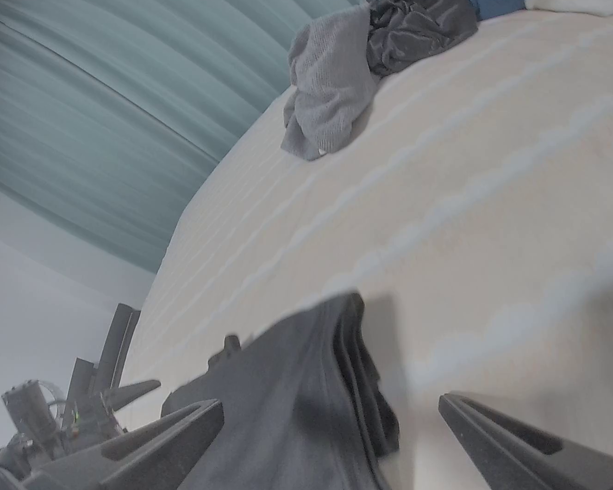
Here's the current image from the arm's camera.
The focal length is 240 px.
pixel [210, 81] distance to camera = 119 cm
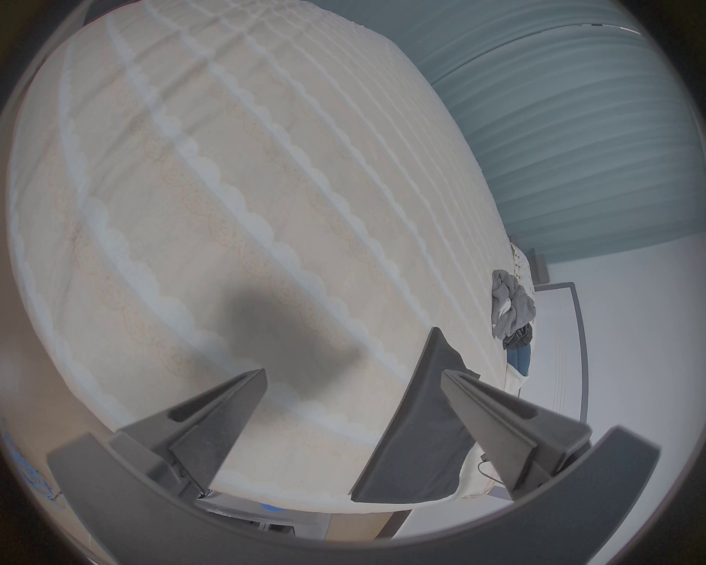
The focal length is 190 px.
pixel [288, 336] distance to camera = 13 cm
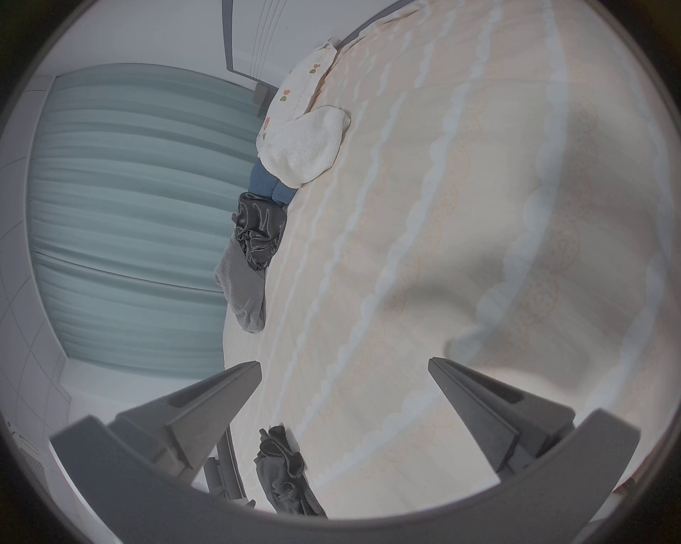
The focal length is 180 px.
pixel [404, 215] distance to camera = 14 cm
